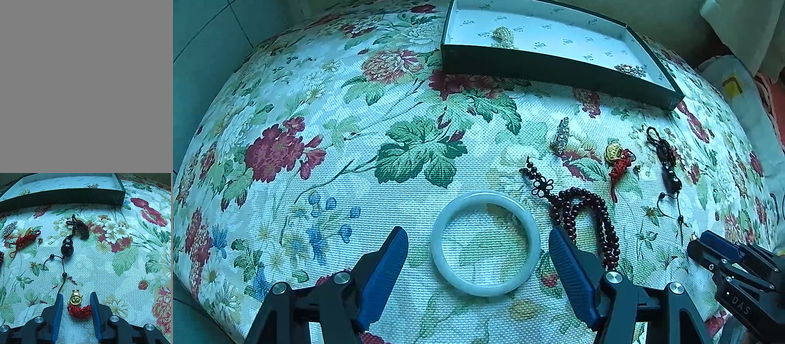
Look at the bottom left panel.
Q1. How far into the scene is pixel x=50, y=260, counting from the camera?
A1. 15.4 cm

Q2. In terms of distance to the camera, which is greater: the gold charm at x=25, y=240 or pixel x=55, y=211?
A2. pixel x=55, y=211

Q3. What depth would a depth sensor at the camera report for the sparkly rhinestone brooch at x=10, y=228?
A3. 18.8 cm

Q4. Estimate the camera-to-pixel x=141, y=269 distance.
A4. 14.4 cm

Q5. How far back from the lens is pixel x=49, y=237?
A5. 17.7 cm

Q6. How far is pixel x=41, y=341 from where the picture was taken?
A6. 5.7 cm

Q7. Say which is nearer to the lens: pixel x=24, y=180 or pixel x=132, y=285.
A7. pixel x=132, y=285

